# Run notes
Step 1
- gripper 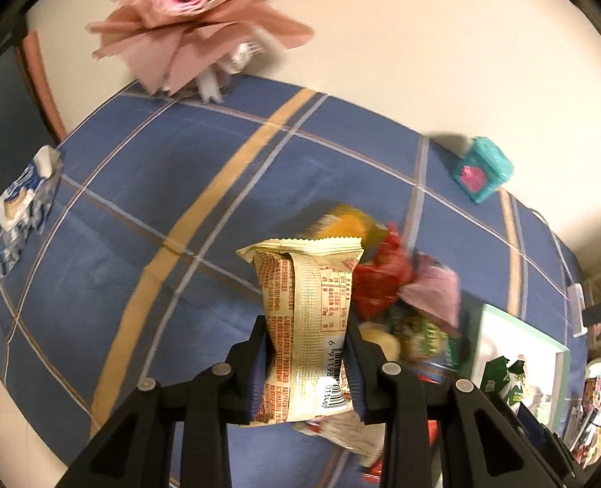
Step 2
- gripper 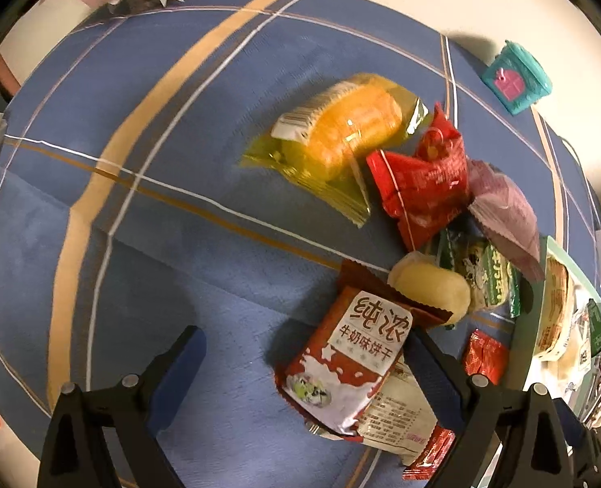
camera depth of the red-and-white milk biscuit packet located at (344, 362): 99 millimetres.
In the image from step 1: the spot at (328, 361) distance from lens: 92 millimetres.
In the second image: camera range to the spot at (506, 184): 103 millimetres.
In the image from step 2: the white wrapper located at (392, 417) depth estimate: 103 millimetres.
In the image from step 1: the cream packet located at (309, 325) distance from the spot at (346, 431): 142 millimetres.
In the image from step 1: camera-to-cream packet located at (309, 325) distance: 93 millimetres.
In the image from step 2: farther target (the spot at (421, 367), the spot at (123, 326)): The spot at (123, 326).
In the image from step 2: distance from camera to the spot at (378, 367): 93 millimetres.
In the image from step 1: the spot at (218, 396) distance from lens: 61 millimetres.
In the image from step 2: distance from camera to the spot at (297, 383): 101 millimetres.
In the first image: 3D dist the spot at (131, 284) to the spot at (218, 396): 205 millimetres.
